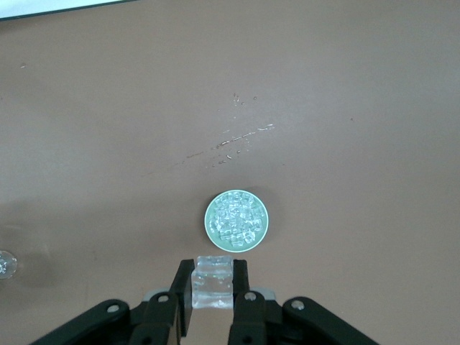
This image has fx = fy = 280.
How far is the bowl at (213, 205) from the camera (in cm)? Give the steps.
Real span ≈ 13.8 cm
Opposite edges: (204, 221), (269, 221)
Span in the image = 269 − 204 = 65 px
Distance = focal length × real span ÷ span in the image = 280 × 13.8 ÷ 65 = 59.4 cm
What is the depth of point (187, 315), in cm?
13.6
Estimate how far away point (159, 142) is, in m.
0.623
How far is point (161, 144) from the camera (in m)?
0.623
